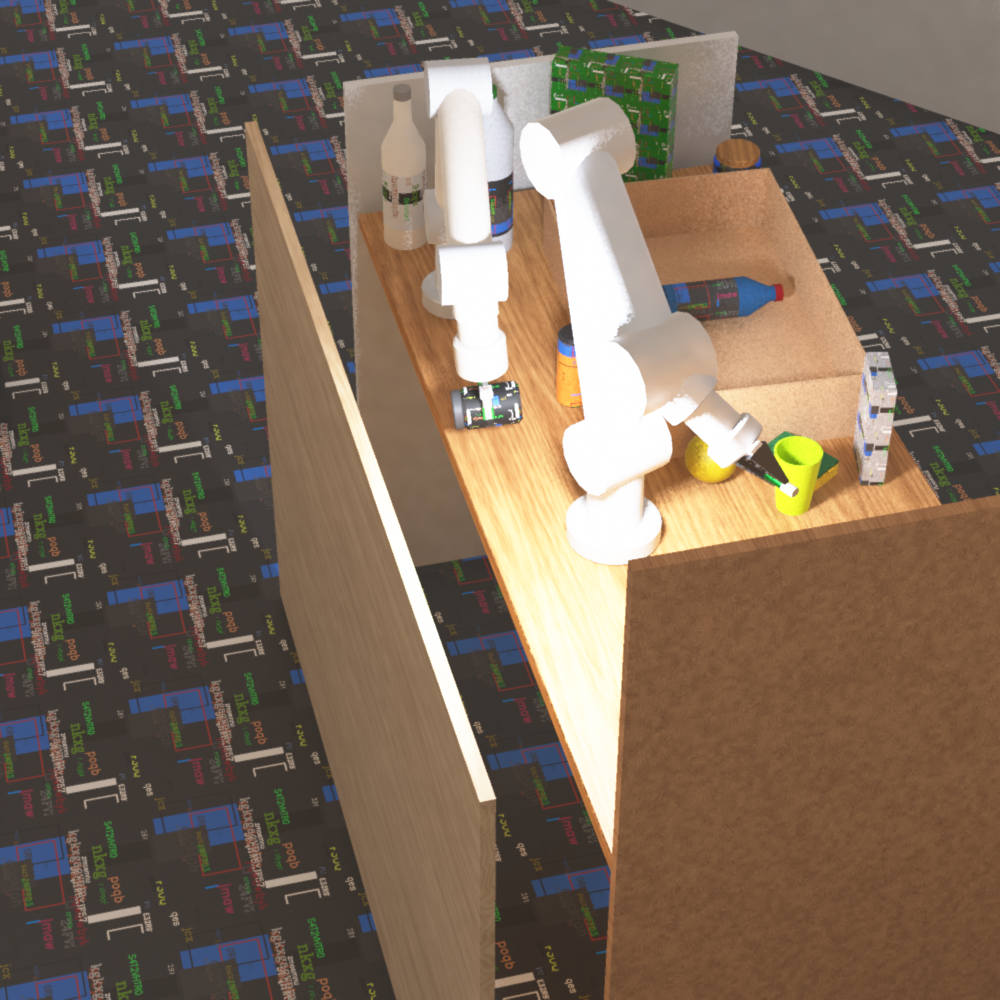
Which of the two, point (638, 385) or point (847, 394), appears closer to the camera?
point (638, 385)

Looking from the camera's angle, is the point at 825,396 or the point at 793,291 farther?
the point at 793,291

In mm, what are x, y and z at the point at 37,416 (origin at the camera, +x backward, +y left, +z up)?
(-5172, 1016, 183)

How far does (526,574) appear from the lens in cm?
347.1

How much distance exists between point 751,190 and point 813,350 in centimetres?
37.8

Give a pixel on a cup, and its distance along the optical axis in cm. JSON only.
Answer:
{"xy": [799, 471], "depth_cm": 350.6}

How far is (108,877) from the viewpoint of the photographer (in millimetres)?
4176

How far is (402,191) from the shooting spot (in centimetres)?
403.0

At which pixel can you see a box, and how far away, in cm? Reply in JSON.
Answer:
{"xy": [874, 418], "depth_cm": 354.2}

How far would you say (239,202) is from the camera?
19.099 feet

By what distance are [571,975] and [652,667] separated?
138.6cm

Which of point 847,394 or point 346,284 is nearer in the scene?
point 847,394

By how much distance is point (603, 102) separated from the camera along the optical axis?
125.96 inches

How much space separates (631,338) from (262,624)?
1.825m

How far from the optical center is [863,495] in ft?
11.850

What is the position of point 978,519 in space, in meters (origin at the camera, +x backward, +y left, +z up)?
(-2.759, -0.561, -0.023)

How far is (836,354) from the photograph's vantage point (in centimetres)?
382.4

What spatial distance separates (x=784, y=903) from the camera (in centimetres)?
313.6

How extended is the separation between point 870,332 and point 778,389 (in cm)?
185.6
